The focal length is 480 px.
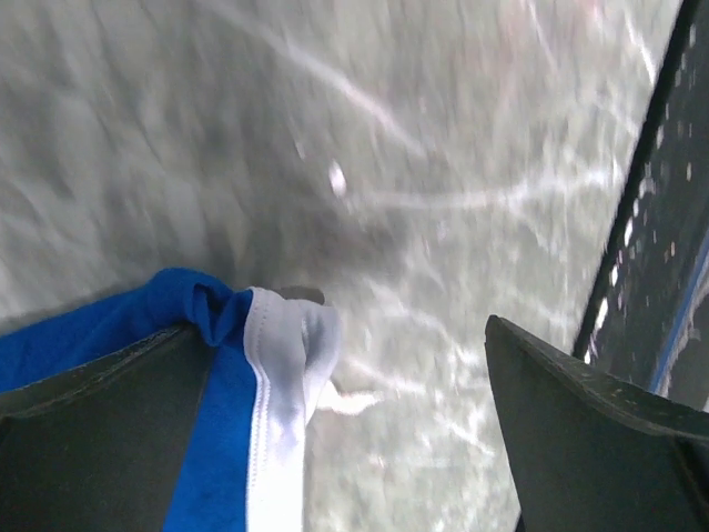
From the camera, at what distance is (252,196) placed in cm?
14.8

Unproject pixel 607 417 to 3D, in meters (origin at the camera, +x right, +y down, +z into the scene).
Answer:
(0.039, 0.023, 0.073)

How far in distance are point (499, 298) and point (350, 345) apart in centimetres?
6.8

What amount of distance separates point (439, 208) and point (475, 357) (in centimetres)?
7.1

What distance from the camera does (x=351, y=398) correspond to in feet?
0.616

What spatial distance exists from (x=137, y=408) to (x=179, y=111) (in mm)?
79

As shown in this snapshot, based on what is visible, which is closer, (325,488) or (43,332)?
(43,332)

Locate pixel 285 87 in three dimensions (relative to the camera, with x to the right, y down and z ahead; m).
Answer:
(-0.020, -0.053, 0.142)

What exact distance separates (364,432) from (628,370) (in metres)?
0.152

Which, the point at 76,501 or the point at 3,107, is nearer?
the point at 76,501

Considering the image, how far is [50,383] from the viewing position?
0.090m

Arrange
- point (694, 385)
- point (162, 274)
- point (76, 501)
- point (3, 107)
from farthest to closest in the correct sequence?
1. point (694, 385)
2. point (162, 274)
3. point (3, 107)
4. point (76, 501)

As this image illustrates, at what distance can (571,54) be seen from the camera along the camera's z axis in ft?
0.577

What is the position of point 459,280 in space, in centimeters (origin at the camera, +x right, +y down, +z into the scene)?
(4.2, 0.6, 19.0)

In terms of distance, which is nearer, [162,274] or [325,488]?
[162,274]

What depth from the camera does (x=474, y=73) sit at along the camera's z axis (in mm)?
163

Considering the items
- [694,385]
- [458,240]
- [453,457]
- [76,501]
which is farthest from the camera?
[694,385]

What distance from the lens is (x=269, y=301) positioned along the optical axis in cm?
14.6

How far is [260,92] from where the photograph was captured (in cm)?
14.0

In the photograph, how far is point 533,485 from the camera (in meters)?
0.104

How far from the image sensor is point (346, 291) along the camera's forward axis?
171mm

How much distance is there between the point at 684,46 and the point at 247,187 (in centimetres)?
18.9

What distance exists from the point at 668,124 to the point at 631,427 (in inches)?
7.50
